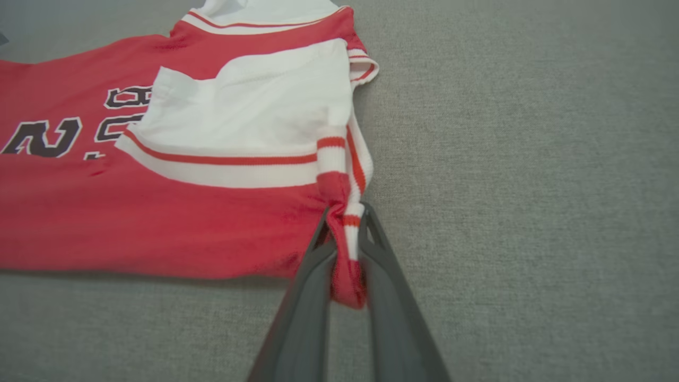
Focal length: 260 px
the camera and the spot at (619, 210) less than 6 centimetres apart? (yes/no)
No.
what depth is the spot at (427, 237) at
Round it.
12 centimetres.
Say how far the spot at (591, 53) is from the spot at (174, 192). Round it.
29 centimetres.
